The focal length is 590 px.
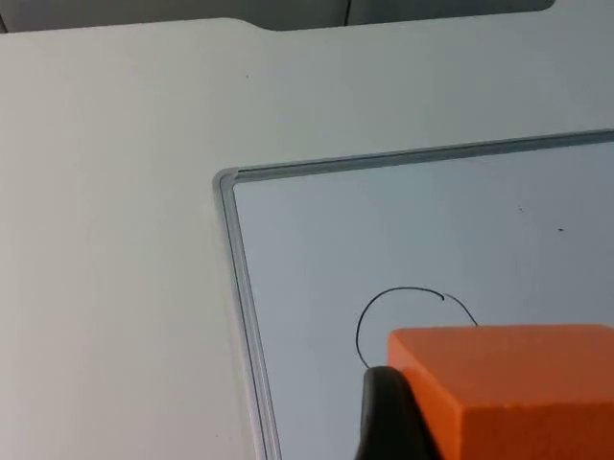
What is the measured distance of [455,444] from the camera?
3.57 inches

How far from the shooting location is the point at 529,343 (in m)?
0.126

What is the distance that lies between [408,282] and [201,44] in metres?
0.345

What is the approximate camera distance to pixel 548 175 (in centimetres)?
57.2

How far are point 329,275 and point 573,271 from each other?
21.3 cm

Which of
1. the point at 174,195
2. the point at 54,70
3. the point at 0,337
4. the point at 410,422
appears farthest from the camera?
the point at 54,70

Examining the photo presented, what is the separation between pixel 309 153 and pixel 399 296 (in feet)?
0.558

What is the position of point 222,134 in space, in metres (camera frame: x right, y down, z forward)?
(-0.085, -0.102, 0.567)

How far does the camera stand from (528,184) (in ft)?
1.849

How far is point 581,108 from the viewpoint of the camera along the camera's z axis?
63.5 cm

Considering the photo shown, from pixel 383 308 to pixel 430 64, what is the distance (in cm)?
31.3

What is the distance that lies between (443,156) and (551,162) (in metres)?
0.107

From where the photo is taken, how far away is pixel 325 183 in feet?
1.775

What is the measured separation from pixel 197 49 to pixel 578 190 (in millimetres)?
411

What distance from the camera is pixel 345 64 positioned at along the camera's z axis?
0.639 meters

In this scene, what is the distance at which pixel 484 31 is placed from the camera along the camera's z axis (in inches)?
27.31

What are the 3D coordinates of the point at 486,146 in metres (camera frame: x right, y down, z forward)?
(0.175, -0.094, 0.586)

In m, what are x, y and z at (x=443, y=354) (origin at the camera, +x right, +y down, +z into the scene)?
(0.027, 0.023, 0.118)

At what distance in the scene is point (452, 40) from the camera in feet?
2.224

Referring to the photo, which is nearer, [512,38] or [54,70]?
[54,70]

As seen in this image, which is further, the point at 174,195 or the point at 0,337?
the point at 174,195

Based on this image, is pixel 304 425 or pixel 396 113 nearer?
pixel 304 425

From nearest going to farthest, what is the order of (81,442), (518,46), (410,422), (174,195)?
(410,422) → (81,442) → (174,195) → (518,46)
